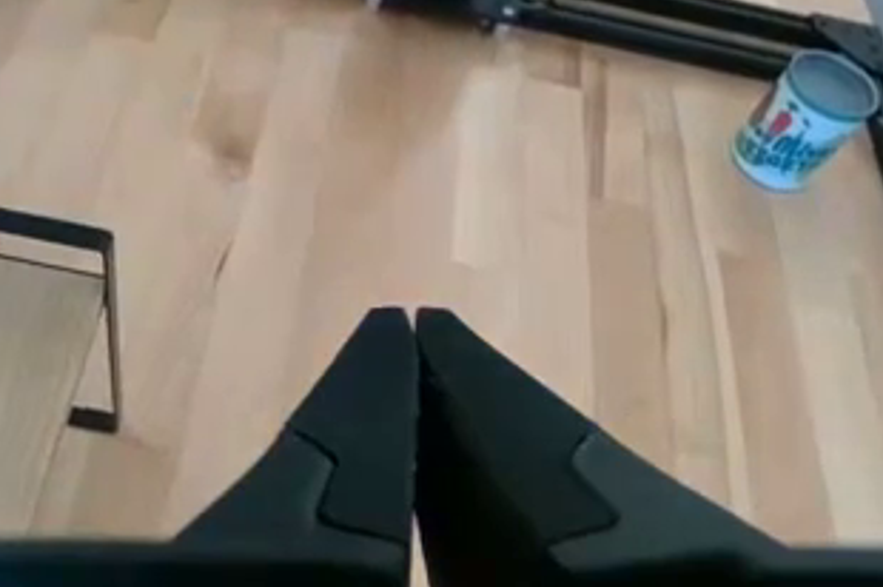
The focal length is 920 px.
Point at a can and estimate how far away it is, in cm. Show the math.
Pixel: (821, 101)
Endpoints: (752, 180), (852, 63)
Size in pixels = √((852 - 752)² + (180 - 63)²) = 154 px
True size ≈ 10.5 cm
Depth = focal length · true size / size in pixels = 920 · 10.5 / 154 = 62.7 cm
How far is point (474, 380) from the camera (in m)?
0.085
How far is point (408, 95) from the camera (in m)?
0.695
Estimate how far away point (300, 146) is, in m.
0.649
